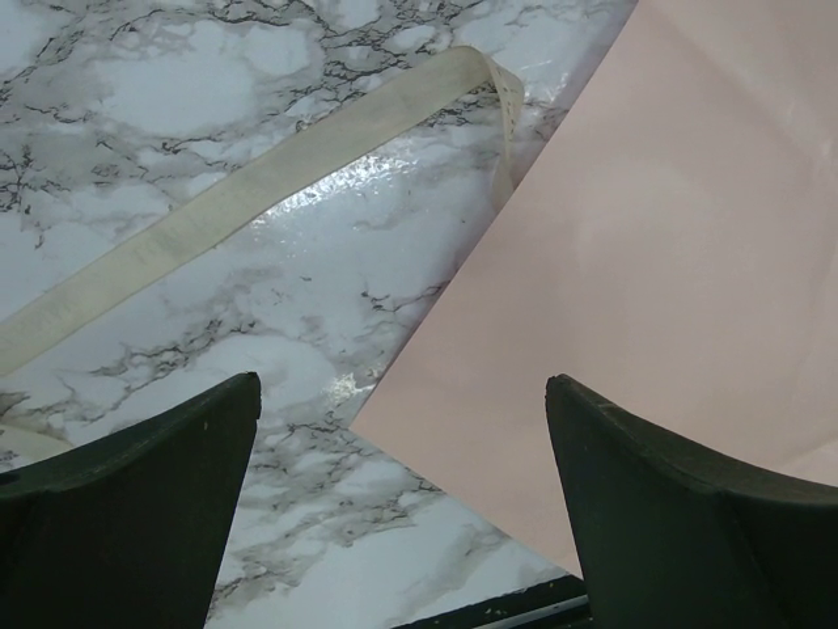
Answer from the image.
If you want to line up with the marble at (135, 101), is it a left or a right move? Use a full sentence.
For alignment with the marble at (135, 101), the direction of travel is left.
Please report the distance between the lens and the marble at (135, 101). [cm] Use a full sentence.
From the viewpoint of this photo, the marble at (135, 101) is 25.8 cm away.
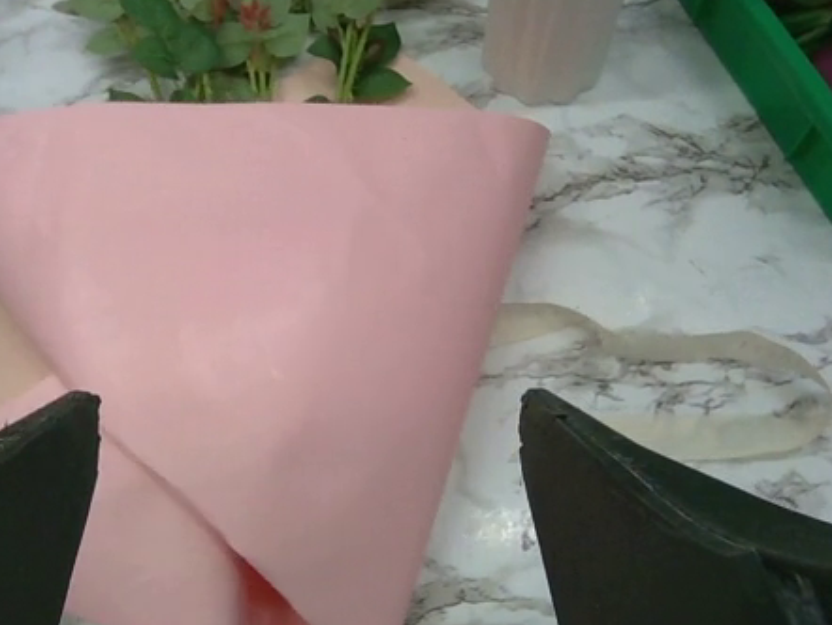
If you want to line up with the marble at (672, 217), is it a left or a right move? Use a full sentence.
For alignment with the marble at (672, 217), the direction of travel is right.
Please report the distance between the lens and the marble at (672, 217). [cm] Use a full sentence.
From the viewpoint of this photo, the marble at (672, 217) is 44.3 cm away.
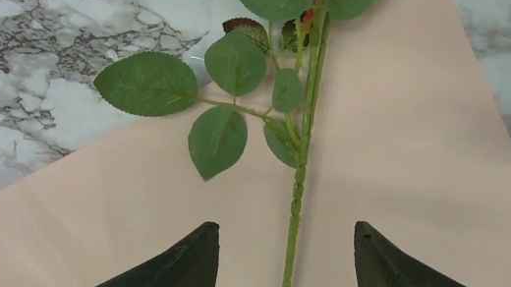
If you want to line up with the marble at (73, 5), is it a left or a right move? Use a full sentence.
For alignment with the marble at (73, 5), the direction of travel is left.
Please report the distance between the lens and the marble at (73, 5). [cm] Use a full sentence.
From the viewpoint of this photo, the marble at (73, 5) is 22.0 cm away.
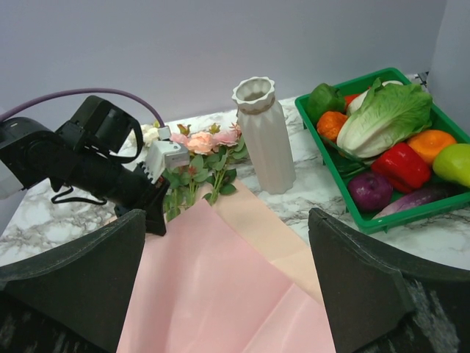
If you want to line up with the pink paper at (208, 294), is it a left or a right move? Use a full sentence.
For alignment with the pink paper at (208, 294), the direction of travel is left.
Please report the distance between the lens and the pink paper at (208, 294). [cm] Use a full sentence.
From the viewpoint of this photo, the pink paper at (208, 294) is 51.9 cm away.
